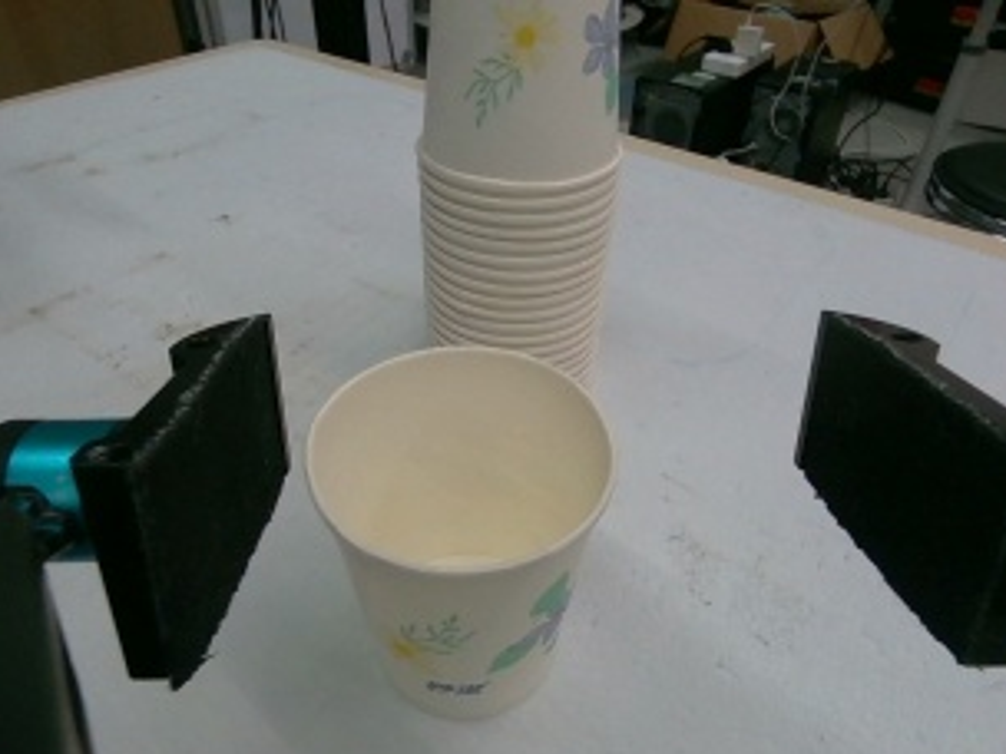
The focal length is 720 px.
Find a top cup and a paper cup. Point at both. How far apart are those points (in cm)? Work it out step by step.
Top cup: pixel (524, 54), depth ≈ 20.7 cm
Paper cup: pixel (458, 448), depth ≈ 20.7 cm
Gap in the image plane ≈ 11.5 cm
Depth gap = 20.7 - 20.7 = 0.0 cm
Total distance = √(gap in the image plane² + depth gap²) = √(11.5² + 0.0²) = 11.5 cm
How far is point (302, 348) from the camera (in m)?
0.33
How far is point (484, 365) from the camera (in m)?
0.20
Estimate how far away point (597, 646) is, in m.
0.21
